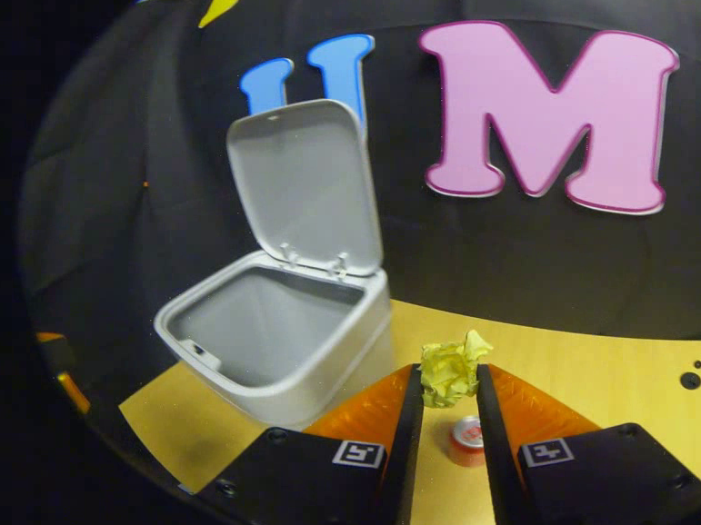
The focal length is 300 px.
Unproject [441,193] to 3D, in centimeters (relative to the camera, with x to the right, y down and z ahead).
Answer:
(14.7, -12.9, 44.9)

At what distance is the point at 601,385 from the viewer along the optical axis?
0.337 meters

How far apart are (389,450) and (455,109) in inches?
17.19

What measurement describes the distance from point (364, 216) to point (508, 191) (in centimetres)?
25.4

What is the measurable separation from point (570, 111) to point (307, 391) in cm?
45.2

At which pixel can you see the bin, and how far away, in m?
(279, 346), 0.451 m

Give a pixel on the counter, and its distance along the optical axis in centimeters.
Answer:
[597,373], 36.3 centimeters

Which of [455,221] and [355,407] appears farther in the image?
[455,221]

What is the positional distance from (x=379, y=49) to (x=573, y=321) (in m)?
0.695

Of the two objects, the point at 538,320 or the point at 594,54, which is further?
the point at 538,320

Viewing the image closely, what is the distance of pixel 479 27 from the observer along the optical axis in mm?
241

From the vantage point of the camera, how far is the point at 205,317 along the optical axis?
328 mm

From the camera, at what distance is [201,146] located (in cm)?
66.5

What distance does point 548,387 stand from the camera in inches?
15.30

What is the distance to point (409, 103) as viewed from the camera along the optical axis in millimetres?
378

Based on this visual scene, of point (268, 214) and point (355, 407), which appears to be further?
point (268, 214)

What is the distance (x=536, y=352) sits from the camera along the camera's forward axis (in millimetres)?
469

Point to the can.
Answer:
(468,441)

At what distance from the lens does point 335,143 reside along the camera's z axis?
0.806ft

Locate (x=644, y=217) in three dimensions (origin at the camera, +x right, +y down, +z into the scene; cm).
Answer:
(42.2, -7.1, 25.5)

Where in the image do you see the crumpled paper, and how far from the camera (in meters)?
(448, 371), 0.127 meters
